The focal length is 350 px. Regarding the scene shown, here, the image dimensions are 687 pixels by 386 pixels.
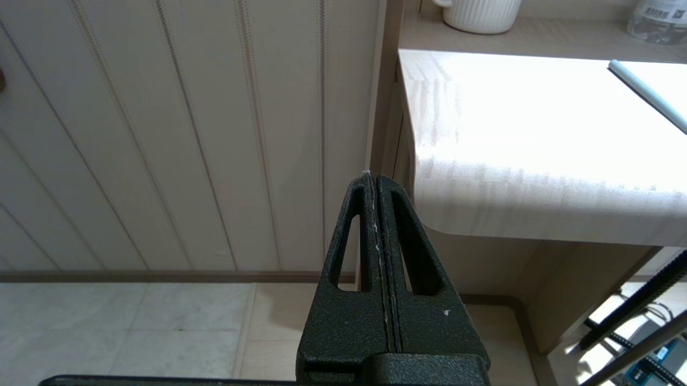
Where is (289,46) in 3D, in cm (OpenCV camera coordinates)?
(-9.0, -25.2, 57.7)

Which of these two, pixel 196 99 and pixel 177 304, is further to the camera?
pixel 177 304

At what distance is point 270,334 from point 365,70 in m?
0.782

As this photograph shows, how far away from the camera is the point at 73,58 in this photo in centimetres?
59.5

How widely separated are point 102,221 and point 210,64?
0.598 m

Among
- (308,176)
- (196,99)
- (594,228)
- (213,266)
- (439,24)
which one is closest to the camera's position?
(594,228)

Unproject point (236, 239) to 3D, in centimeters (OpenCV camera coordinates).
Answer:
(-29.9, 11.3, 97.2)

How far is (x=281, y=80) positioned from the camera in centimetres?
62.3

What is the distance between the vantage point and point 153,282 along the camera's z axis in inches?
44.53

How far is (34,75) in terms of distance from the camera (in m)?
0.619

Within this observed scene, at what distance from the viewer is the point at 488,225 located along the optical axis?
274mm

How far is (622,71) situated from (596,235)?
17.3cm

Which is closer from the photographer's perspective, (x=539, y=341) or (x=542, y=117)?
(x=542, y=117)

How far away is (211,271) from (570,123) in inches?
41.77

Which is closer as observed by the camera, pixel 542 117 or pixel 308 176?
pixel 542 117

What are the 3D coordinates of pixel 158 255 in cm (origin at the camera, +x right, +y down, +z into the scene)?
(-55.1, 16.8, 103.4)

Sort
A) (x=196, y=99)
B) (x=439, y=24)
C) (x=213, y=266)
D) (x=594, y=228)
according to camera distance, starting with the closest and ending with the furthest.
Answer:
(x=594, y=228) → (x=439, y=24) → (x=196, y=99) → (x=213, y=266)

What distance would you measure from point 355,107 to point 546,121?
1.417ft

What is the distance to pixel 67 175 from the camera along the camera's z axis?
0.798 metres

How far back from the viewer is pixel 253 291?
1.103 metres

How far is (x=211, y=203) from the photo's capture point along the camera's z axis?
86.4 centimetres

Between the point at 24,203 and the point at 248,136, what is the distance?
0.642 m

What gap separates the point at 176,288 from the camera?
1117mm
